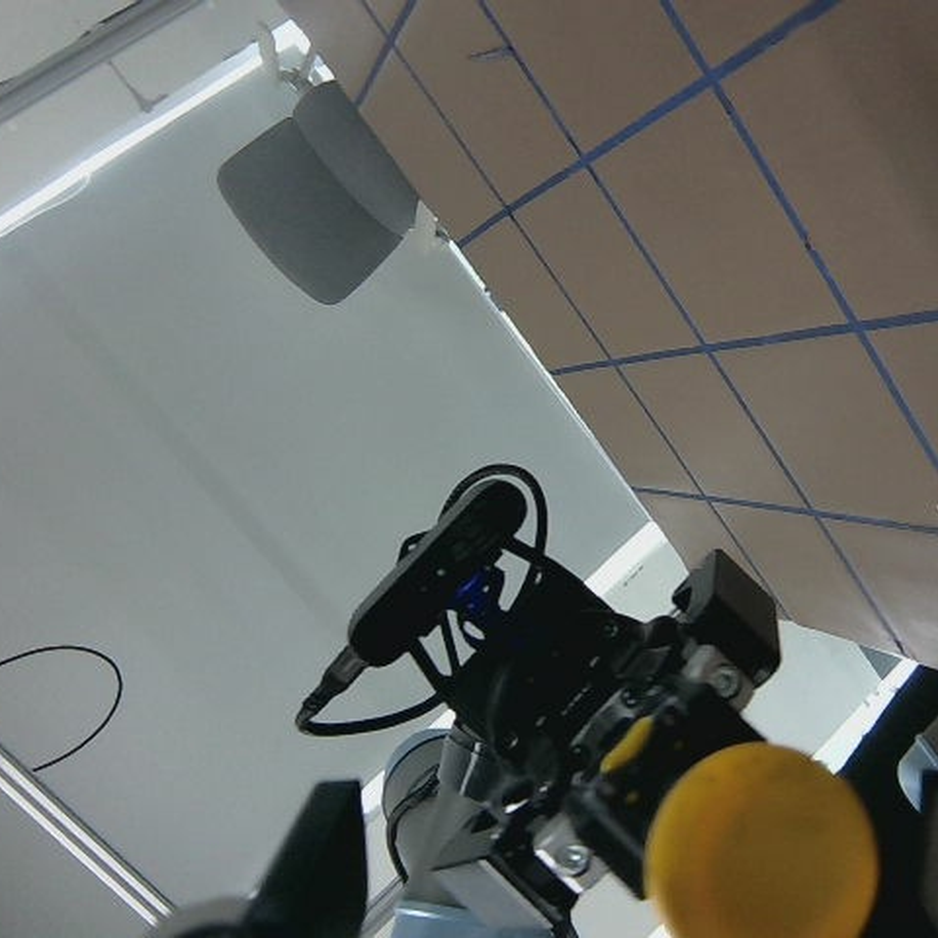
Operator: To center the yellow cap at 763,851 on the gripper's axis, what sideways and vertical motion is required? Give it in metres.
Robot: right 0.028 m / down 0.023 m
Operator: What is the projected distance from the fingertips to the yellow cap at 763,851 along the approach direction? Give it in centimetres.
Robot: 2.3 cm
